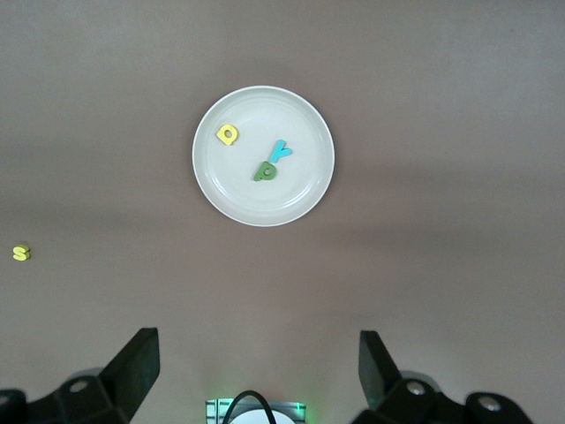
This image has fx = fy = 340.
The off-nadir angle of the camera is 19 degrees.
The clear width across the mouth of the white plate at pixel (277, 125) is 7.3 in.
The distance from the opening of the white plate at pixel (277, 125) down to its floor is 0.7 in.
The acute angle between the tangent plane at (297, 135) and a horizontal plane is 3 degrees.
